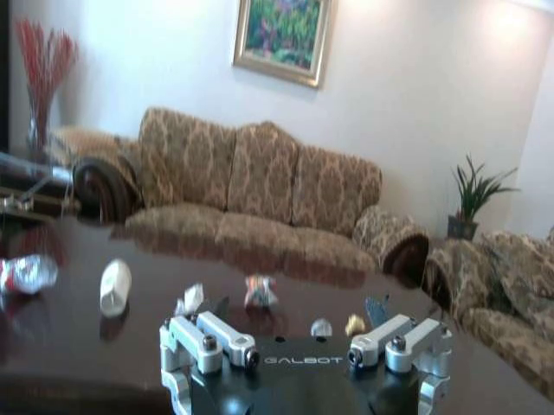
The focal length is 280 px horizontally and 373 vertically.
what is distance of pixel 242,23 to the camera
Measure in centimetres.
249.9 cm.
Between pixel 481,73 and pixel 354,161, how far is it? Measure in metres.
1.555 m.
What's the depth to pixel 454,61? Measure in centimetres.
274.4 cm.
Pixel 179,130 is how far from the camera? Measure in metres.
2.281 m.
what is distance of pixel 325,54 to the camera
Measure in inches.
103.2 in.
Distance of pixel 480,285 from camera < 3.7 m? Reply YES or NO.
YES.
